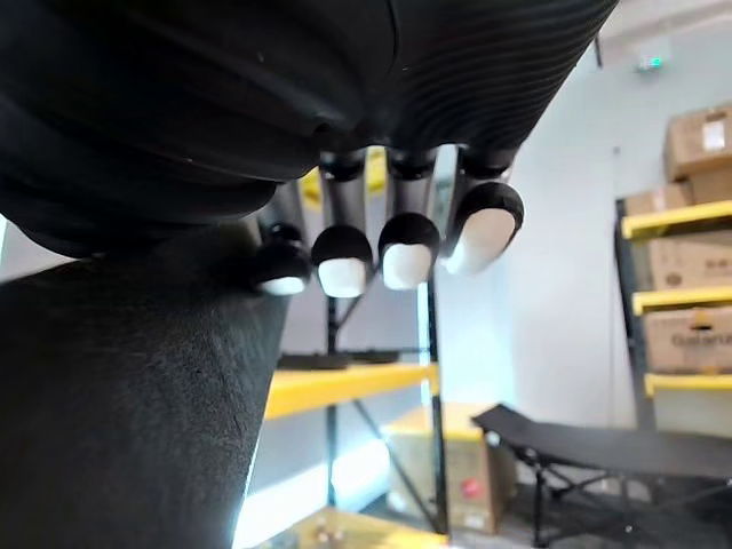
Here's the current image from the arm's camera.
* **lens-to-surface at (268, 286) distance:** 97 mm.
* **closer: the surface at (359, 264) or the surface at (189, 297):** The surface at (189, 297).
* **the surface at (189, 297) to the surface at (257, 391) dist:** 28 mm.
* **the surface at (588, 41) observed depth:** 65 mm.
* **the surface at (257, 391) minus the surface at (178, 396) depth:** 21 mm.
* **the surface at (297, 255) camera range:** 98 mm.
